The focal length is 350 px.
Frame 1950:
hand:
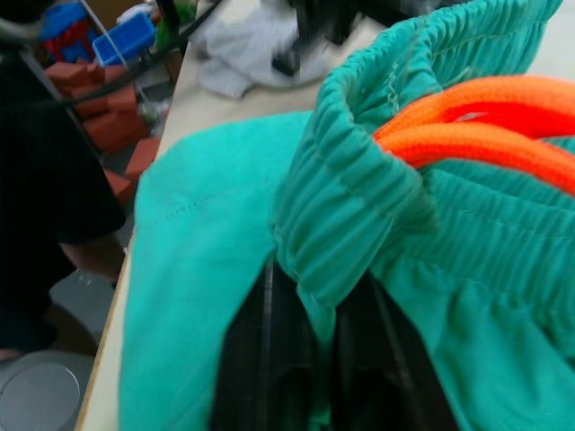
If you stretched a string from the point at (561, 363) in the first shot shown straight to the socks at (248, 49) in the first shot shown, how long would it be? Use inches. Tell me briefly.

roughly 13.3 inches

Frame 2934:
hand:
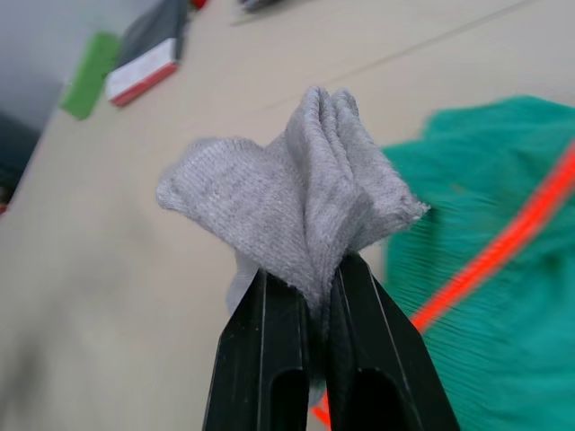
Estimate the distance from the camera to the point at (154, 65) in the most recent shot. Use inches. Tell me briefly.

Roughly 22.0 inches.

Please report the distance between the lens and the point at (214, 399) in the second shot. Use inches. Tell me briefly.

Depth: 2.2 inches.

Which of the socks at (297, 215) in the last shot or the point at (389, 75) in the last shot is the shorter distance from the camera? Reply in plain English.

The socks at (297, 215) in the last shot, by the look of it.

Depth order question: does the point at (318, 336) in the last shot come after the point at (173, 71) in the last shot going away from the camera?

Nope

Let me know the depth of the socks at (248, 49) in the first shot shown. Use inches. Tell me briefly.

13.4 inches, roughly.

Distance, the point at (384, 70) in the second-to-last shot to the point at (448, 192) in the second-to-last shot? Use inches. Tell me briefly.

approx 1.7 inches

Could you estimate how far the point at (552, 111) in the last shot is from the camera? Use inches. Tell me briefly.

It's roughly 6.9 inches from the lens.

